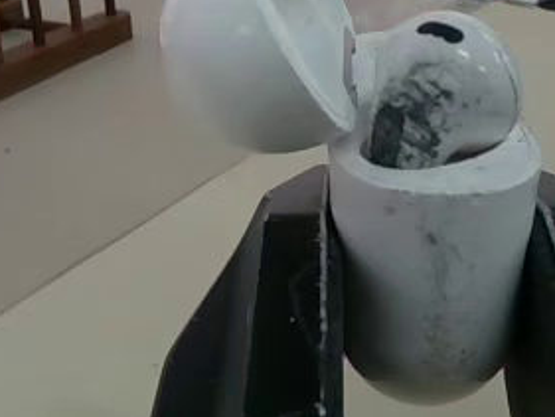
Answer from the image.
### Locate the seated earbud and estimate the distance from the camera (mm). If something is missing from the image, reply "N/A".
column 439, row 83, 71 millimeters

